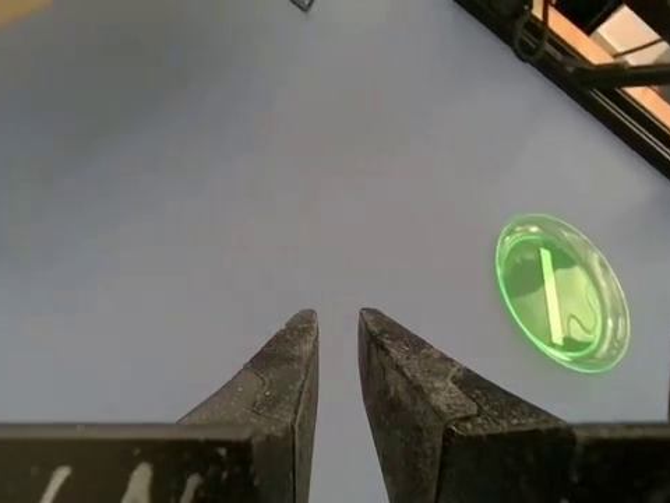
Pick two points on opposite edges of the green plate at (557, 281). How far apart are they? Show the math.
Actual size ≈ 15.6 cm
Opposite edges: (502, 232), (623, 354)
Apparent size = √((623 - 502)² + (354 - 232)²) = 172 px
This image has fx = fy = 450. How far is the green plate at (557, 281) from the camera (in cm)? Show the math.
Distance from the camera = focal length · actual size / apparent size = 450 · 15.6 / 172 = 40.8 cm
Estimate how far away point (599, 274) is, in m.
0.45
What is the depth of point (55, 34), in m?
0.35
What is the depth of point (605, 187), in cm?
52.9
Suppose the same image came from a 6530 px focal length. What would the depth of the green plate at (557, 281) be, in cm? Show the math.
Distance from the camera = focal length · actual size / apparent size = 6530 · 15.6 / 172 = 592.3 cm
